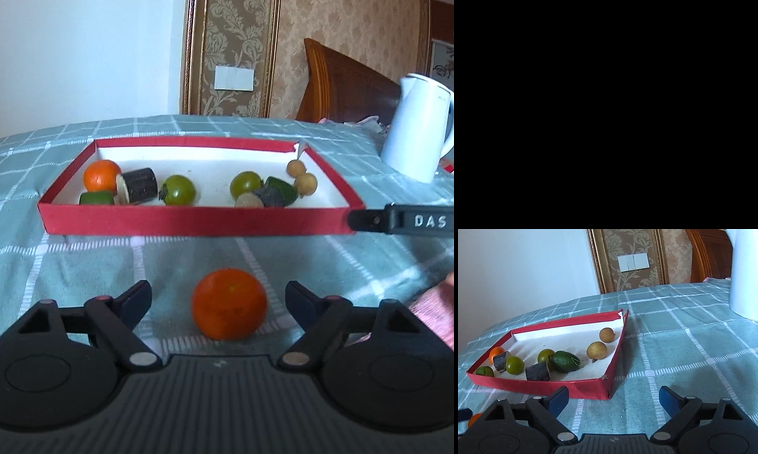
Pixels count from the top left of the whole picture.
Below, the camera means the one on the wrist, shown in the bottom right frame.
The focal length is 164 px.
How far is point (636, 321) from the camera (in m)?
0.343
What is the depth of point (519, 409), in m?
0.077
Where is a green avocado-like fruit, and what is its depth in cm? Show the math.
Position in the image: (565, 361)
Opposite edges: (562, 350), (568, 372)
Size in the image = sqrt((568 - 562)^2 + (372 - 350)^2) = 23 px
True size ≈ 3.3 cm
Distance = focal length * true size / size in the image = 164 * 3.3 / 23 = 23.5 cm
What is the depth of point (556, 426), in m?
0.063
